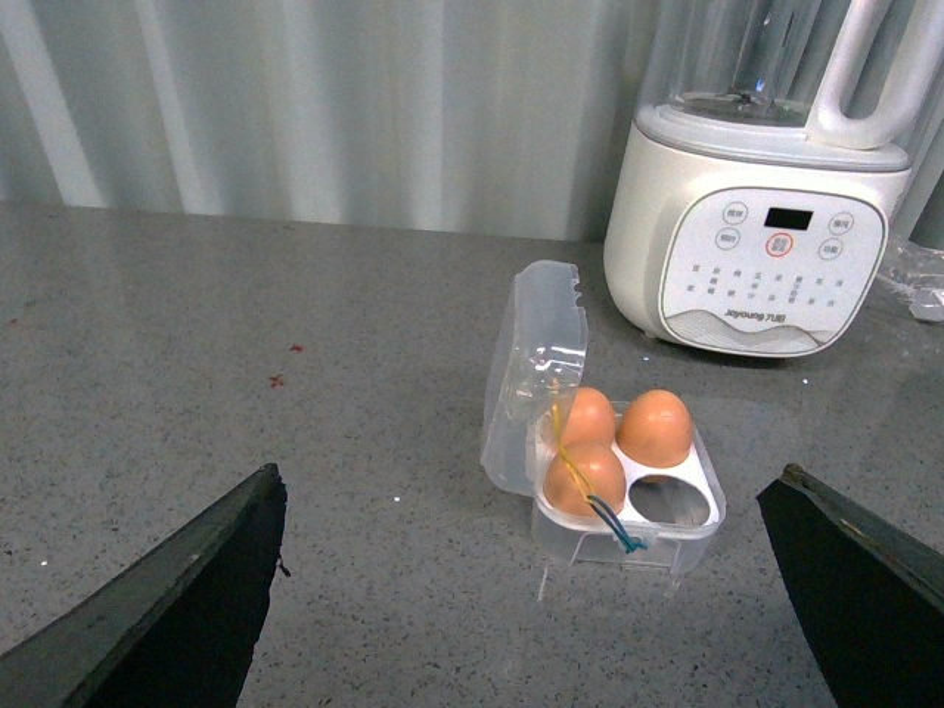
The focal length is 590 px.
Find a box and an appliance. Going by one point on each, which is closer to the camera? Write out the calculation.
Box: at (673, 509), depth ≈ 31.8 cm
Appliance: at (782, 117), depth ≈ 45.4 cm
Depths: 31.8 < 45.4
Answer: box
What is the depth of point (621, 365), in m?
0.487
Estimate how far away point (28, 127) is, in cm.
68.9
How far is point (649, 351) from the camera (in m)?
0.507
